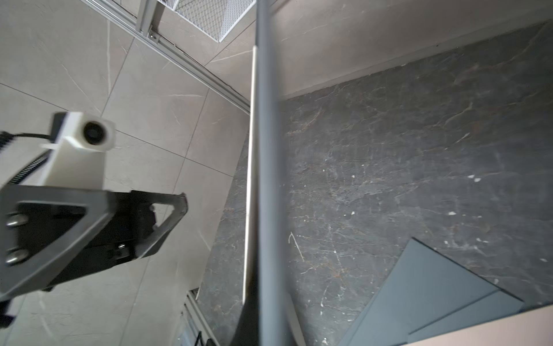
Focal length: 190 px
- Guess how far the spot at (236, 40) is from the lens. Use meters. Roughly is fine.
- 0.52 meters
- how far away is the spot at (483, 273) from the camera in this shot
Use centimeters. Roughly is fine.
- 24 centimeters
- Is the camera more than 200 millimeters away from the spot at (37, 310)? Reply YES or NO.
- YES
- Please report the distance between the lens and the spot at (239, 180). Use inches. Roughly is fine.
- 28 inches
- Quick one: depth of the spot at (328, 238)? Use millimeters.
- 393 millimeters
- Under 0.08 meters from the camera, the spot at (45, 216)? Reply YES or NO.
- NO
